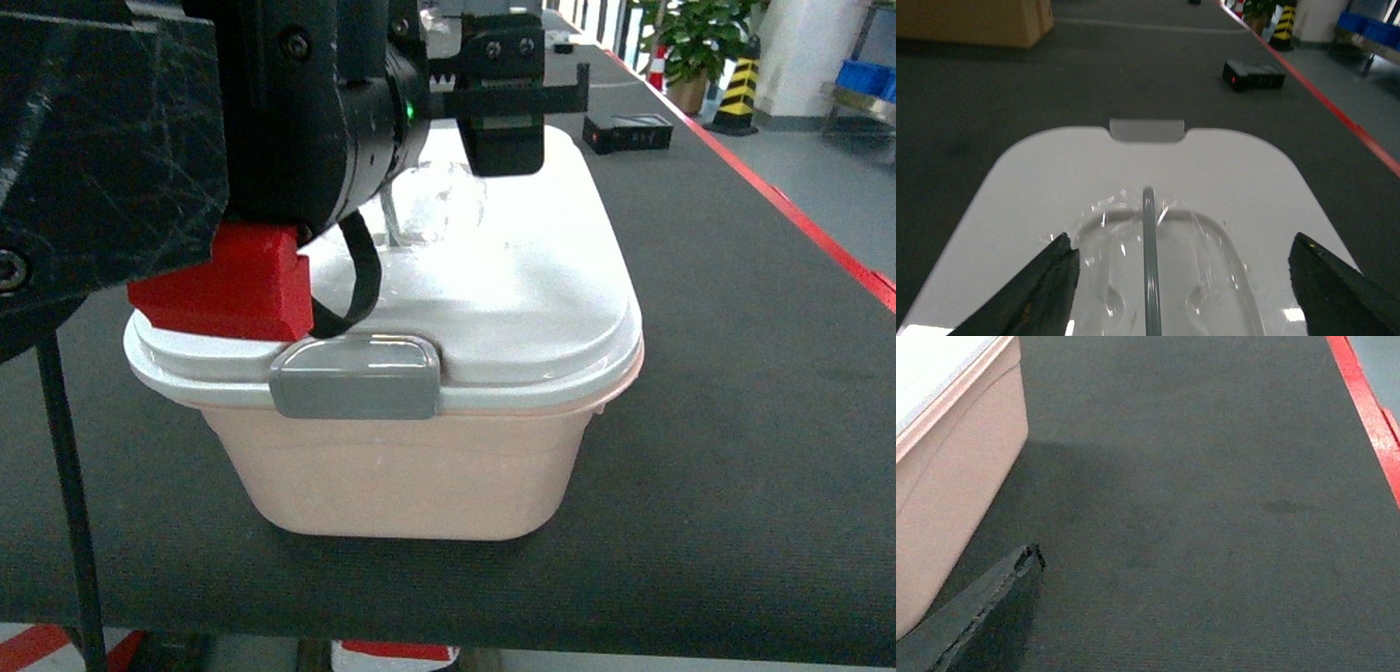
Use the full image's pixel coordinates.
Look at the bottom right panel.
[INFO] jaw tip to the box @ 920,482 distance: 27.4 cm.
